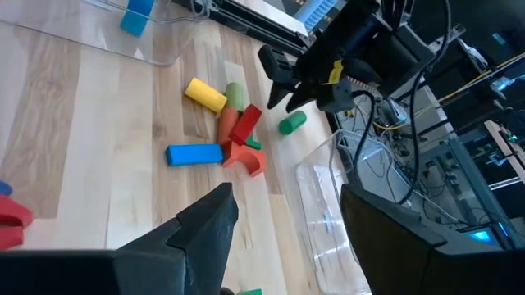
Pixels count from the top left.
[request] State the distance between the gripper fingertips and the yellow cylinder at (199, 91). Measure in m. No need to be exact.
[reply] About 0.33 metres.
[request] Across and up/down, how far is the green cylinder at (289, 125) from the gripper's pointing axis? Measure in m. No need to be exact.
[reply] Right: 0.03 metres, then down: 0.08 metres.
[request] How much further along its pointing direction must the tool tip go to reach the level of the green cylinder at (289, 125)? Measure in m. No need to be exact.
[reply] About 0.38 metres.
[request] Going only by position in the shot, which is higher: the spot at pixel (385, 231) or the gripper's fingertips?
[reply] The gripper's fingertips.
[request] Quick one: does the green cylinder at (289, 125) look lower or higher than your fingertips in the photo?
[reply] Higher.
